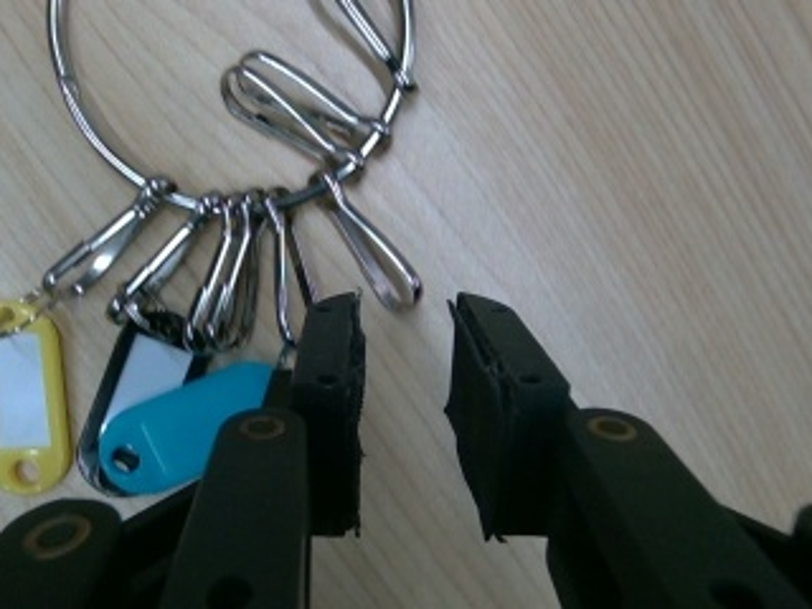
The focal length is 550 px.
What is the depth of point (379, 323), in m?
0.136
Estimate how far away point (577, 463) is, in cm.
6.6
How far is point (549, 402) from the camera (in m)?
0.073
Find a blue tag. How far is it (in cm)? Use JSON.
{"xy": [156, 440], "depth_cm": 12.9}
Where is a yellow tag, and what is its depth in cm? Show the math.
Pixel: (13, 359)
Endpoints: (8, 302), (28, 493)
Apparent span = sqrt((28 - 8)**2 + (493 - 302)**2) = 192 px
Actual span ~ 4.7 cm
Distance from the camera = focal length * actual span / apparent span = 550 * 4.7 / 192 = 13.5 cm
